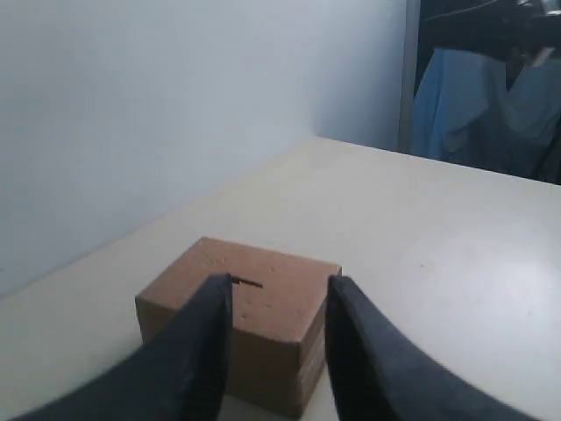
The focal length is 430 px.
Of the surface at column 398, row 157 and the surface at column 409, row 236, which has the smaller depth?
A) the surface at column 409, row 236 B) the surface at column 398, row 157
A
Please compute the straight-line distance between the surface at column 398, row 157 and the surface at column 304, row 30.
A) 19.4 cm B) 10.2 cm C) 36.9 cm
C
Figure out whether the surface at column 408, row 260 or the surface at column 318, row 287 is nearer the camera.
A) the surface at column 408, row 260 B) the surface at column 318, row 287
B
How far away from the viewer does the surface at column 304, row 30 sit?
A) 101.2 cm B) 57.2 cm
A
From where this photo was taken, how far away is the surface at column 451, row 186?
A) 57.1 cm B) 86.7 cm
B
